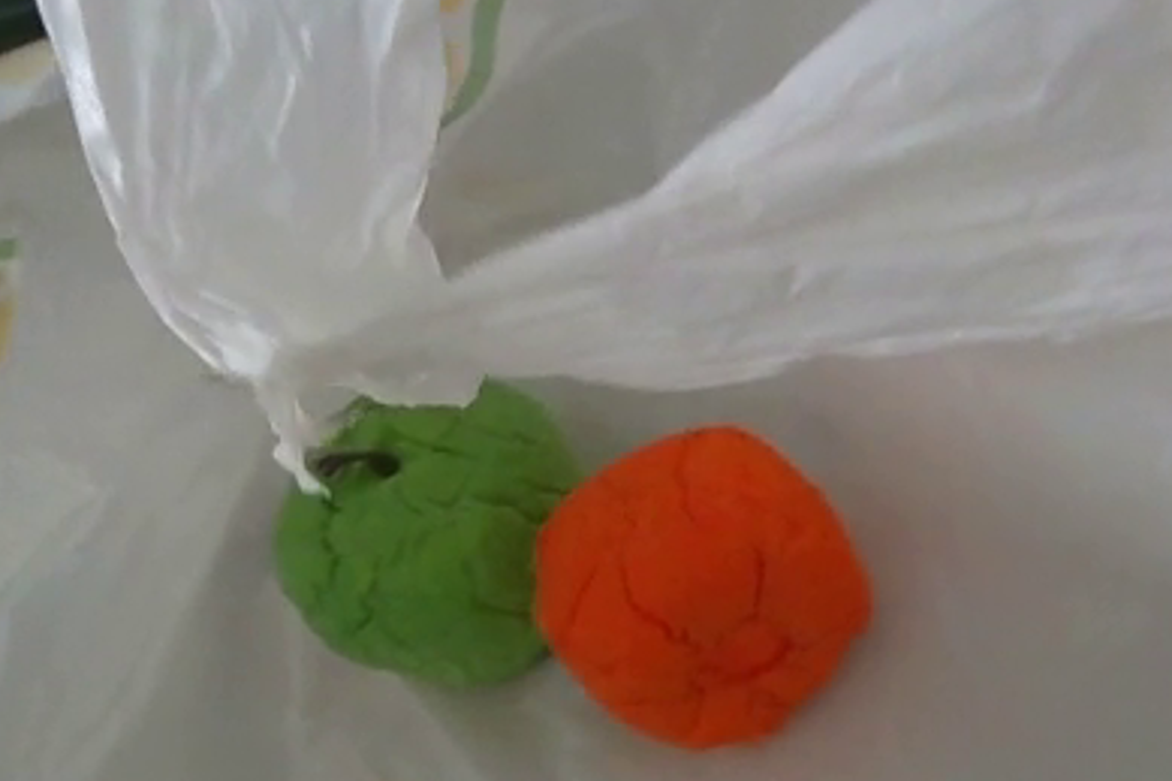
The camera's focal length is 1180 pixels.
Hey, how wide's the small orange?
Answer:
6.0 centimeters
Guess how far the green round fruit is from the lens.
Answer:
25.4 centimeters
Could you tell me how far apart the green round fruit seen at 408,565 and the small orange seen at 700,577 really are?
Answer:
7.3 centimeters
